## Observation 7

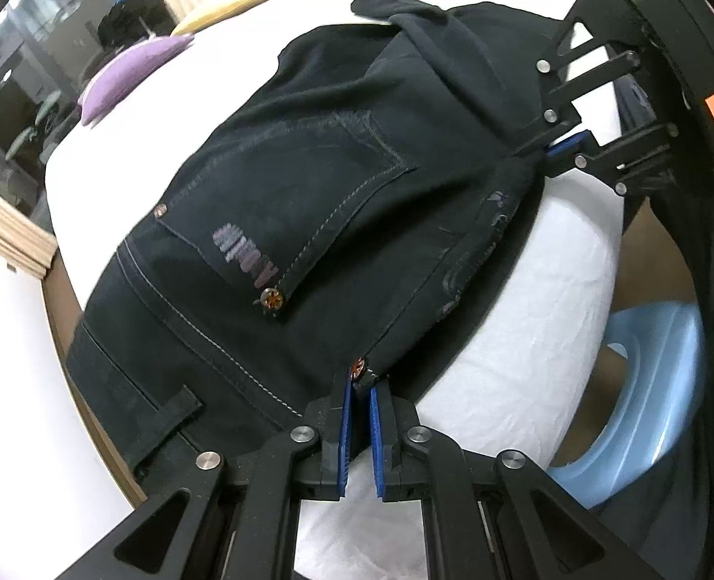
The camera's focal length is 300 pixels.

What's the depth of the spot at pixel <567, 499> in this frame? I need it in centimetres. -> 4.4
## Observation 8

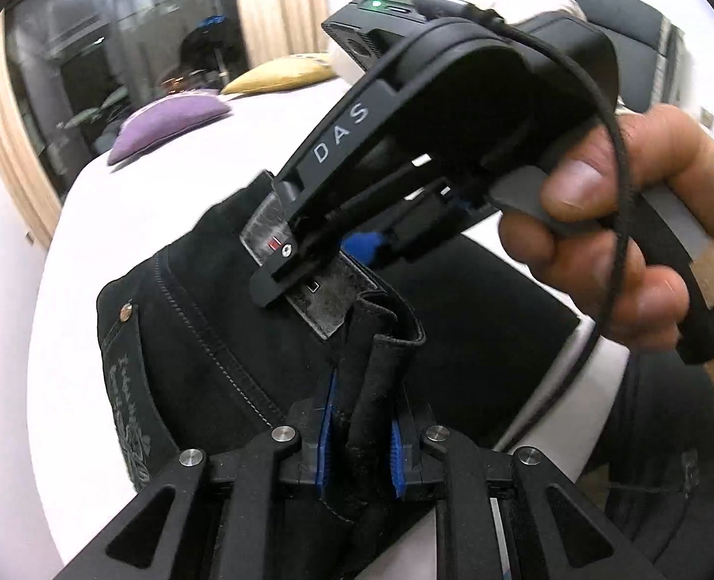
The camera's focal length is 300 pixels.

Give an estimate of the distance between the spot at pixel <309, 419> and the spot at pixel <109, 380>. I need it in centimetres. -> 17.0
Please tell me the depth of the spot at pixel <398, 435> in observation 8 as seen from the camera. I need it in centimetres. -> 7.7
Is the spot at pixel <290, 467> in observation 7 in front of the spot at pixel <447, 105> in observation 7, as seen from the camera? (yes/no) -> yes
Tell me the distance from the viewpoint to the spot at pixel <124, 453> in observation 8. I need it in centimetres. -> 12.6
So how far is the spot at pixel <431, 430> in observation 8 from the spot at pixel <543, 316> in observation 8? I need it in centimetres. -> 17.0
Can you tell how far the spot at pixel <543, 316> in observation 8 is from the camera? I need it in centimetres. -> 19.6
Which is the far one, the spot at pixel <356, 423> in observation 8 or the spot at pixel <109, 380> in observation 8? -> spot at pixel <109, 380> in observation 8
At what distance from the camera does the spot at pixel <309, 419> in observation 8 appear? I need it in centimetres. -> 8.3
